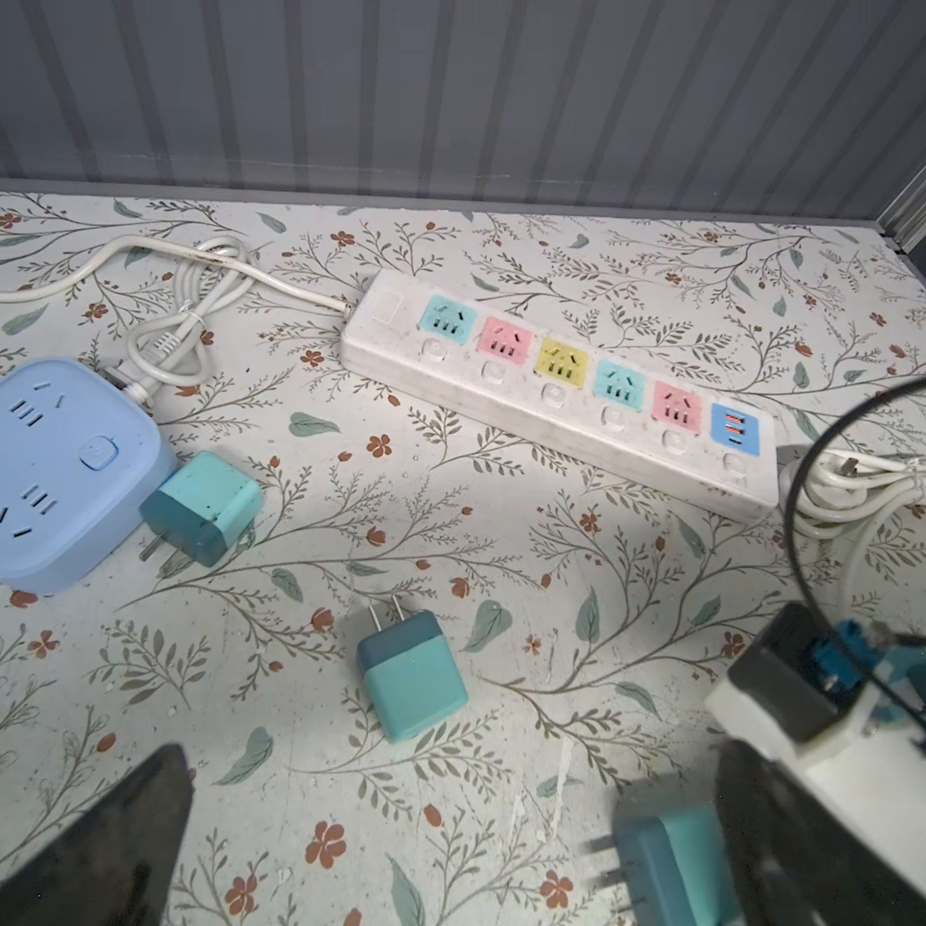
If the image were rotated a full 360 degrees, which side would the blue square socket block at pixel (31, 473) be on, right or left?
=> Left
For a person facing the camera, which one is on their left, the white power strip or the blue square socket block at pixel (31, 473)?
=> The white power strip
